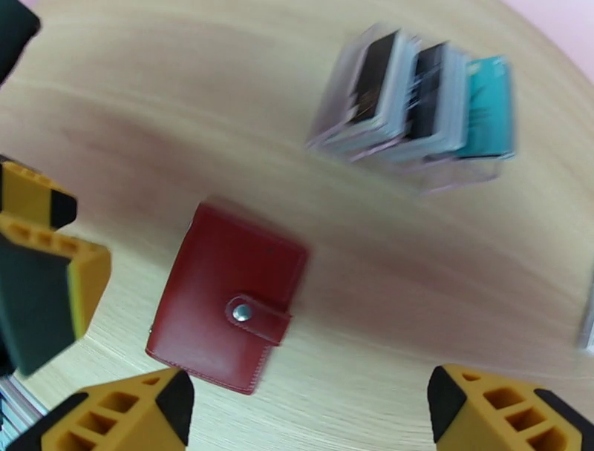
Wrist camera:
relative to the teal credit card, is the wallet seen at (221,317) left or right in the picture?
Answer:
left
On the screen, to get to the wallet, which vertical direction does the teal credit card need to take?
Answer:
down
